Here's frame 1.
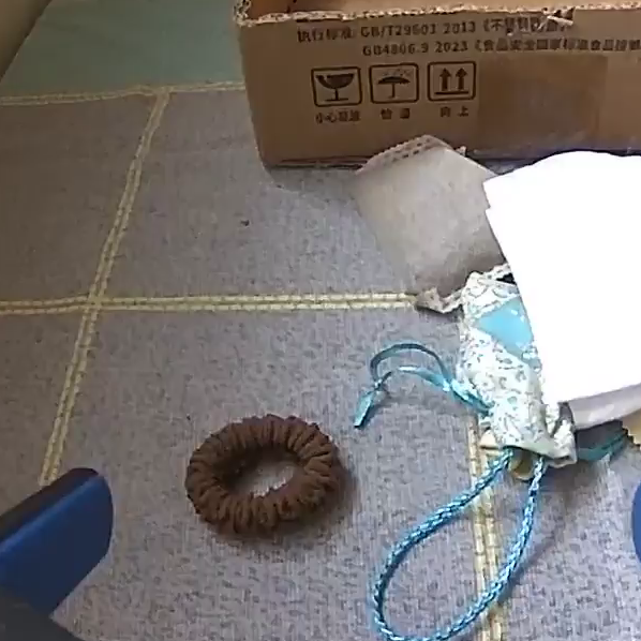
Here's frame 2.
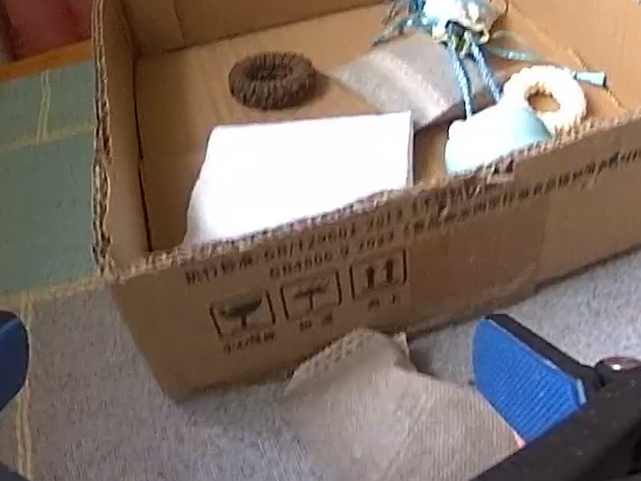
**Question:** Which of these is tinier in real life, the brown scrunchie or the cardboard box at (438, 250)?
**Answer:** The brown scrunchie.

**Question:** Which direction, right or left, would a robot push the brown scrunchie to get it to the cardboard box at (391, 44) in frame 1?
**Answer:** Right.

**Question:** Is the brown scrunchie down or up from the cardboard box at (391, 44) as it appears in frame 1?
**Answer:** Down.

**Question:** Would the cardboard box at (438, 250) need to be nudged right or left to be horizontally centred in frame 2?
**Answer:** Left.

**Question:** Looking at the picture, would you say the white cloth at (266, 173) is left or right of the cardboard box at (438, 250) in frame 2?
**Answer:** Left.

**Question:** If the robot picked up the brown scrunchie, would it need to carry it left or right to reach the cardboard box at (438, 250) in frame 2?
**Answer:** Right.

